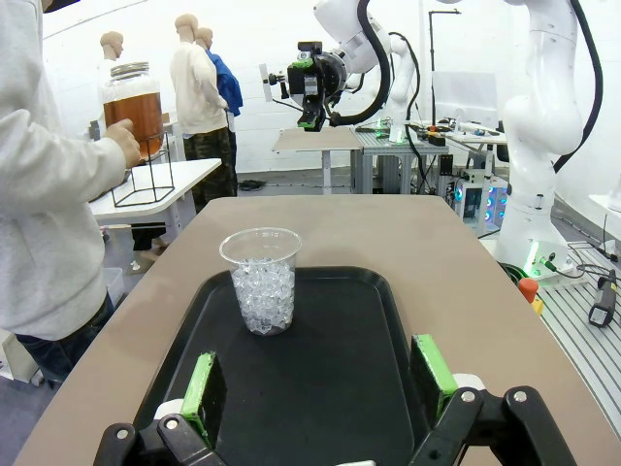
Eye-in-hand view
The camera's distance to pixel (250, 192) comes out to 3730 millimeters.
Looking through the camera, pixel (296, 452) is about 267 millimeters away.
The z-distance from the camera to pixel (485, 364) is 348 millimeters.
